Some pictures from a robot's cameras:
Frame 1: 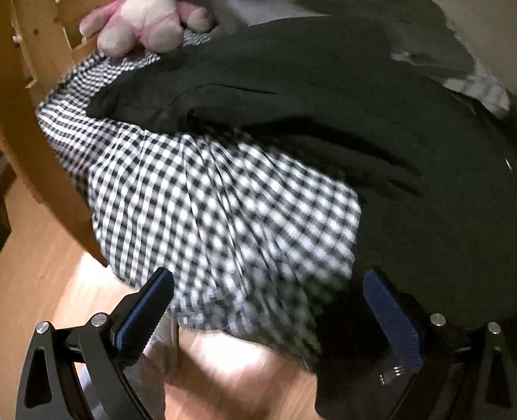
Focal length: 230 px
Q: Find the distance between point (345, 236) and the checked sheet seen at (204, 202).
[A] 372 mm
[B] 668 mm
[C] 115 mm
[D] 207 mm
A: C
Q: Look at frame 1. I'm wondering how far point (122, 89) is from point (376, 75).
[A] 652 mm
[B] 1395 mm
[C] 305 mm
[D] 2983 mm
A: C
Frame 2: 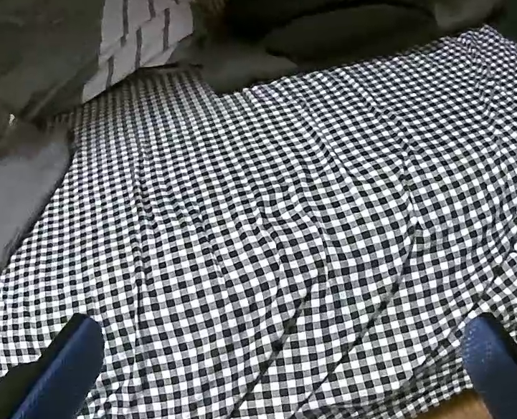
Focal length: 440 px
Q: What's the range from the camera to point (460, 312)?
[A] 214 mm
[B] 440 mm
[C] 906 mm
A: B
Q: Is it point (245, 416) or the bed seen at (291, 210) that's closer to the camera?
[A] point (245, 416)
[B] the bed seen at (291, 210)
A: A
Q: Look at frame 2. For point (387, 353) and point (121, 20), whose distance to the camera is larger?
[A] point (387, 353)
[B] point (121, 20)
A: B
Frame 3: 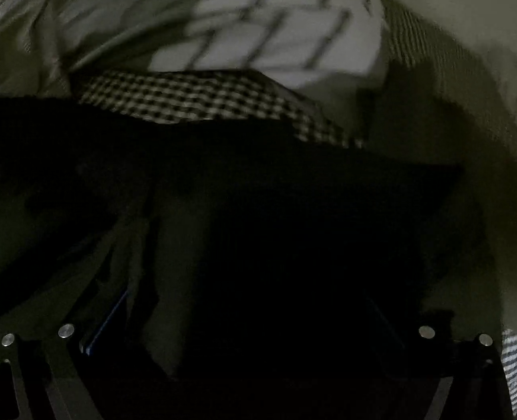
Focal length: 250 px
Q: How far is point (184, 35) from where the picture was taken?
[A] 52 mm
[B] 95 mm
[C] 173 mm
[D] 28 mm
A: C
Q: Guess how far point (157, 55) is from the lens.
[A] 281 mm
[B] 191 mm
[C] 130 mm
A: B
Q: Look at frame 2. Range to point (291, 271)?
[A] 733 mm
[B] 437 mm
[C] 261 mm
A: B
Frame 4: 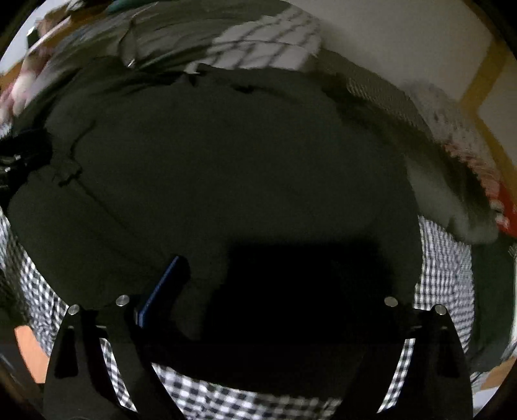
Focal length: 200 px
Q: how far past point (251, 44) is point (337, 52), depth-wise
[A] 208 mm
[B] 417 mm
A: B
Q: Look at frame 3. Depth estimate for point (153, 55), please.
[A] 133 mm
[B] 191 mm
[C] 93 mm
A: B
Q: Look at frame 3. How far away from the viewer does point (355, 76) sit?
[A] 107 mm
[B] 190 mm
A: B
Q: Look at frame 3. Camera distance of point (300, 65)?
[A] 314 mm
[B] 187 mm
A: B
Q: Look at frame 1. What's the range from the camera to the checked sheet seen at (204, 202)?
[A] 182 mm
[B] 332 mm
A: A
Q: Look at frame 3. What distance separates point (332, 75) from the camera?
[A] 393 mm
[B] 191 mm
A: B
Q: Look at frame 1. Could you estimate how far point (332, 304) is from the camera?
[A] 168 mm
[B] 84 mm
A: A
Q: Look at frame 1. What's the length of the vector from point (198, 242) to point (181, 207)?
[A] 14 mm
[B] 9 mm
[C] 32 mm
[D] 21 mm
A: C
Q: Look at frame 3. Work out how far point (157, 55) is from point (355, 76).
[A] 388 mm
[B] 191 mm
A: B
